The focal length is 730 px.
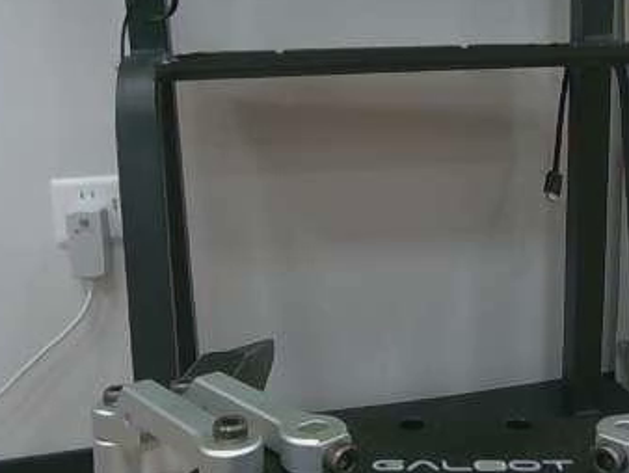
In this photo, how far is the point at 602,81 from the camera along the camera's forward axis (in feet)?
2.80

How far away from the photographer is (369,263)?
1.04 metres

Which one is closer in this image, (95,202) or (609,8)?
(609,8)

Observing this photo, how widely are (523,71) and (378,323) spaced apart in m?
0.41

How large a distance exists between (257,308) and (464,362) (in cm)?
32.2

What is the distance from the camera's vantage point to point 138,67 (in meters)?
0.72

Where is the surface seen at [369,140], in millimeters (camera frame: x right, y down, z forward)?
(75, -131, 990)

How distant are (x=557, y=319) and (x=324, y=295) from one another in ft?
1.20

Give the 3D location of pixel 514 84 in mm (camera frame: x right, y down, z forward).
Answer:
(281, -213, 991)

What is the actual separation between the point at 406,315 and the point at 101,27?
563 mm

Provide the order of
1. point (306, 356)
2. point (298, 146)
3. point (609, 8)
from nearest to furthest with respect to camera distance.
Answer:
1. point (609, 8)
2. point (298, 146)
3. point (306, 356)

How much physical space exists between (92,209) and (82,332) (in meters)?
0.17

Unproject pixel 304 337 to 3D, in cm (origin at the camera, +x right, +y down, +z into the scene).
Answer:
(-1.2, 14.3, 105.7)

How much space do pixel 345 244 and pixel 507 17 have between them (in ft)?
1.27

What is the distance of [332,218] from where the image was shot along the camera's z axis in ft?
3.33

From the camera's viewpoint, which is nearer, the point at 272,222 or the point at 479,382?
the point at 272,222

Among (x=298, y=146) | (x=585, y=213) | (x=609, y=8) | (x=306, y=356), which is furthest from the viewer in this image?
(x=306, y=356)

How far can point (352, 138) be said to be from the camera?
98.6cm

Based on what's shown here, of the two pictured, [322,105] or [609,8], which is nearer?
[609,8]

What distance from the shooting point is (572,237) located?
925mm

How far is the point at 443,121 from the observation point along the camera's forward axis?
0.99 metres

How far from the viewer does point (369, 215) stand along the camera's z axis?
1020 millimetres

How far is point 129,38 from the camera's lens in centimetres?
79.7
